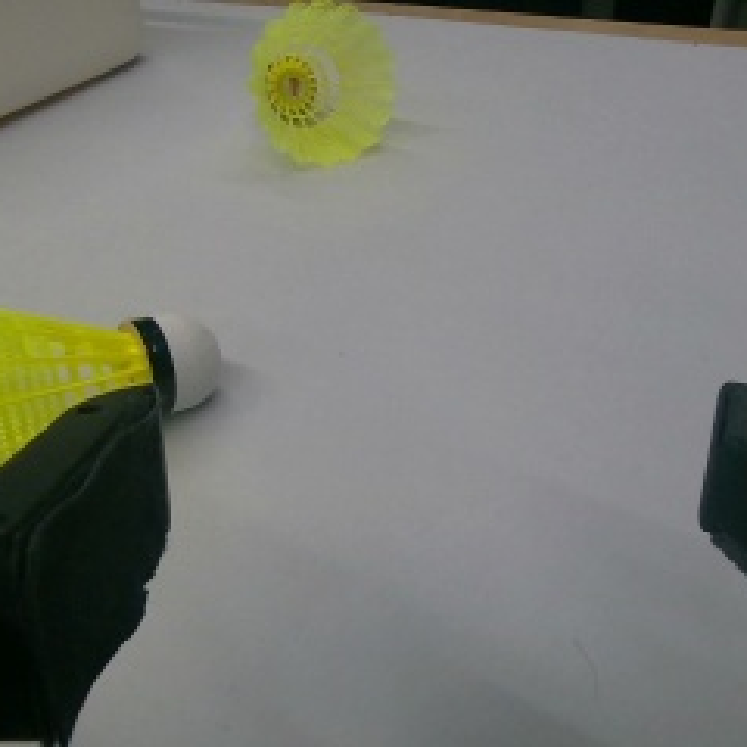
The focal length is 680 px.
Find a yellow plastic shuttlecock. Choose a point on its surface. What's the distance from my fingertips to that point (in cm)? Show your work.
Where the fingertips would meet: pixel (429, 412), depth ≈ 11.2 cm
Yellow plastic shuttlecock: pixel (325, 70), depth ≈ 29.0 cm
Forward = object depth - fingertip depth = 29.0 - 11.2 = 17.8 cm
Right of the fingertips ≈ -3.0 cm
Down from the fingertips ≈ -13.6 cm
Total distance = sqrt(forward^2 + right^2 + down^2) = sqrt(17.8^2 + (-3.0)^2 + (-13.6)^2) = 22.6 cm
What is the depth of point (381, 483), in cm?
16.6
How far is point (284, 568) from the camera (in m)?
0.150
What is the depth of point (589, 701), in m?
0.124
